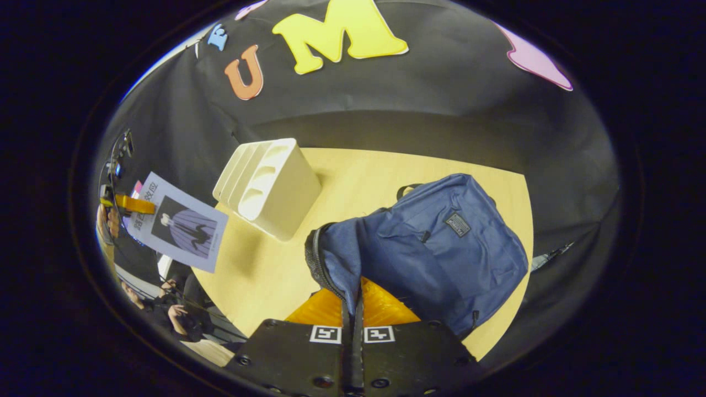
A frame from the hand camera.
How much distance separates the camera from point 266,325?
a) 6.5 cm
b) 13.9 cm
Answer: a
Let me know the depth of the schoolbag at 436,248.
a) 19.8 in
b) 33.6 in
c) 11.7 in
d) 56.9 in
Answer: c
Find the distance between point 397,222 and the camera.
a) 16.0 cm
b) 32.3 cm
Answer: b
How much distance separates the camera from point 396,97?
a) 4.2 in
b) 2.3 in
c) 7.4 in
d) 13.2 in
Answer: d
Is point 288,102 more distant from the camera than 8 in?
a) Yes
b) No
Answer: a
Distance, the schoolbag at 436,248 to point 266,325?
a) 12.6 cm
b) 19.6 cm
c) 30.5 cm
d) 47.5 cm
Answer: c
